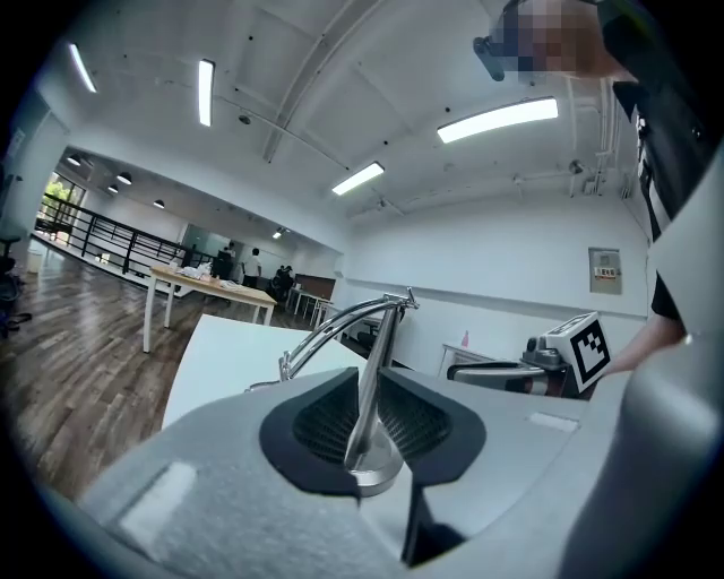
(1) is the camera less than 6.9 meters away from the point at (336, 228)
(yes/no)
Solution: yes
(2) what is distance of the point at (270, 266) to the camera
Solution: Approximately 4.98 meters.
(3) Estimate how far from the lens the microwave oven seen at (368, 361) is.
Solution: I don't see any microwave oven in this image.
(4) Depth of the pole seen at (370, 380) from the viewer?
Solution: Depth: 0.19 meters.
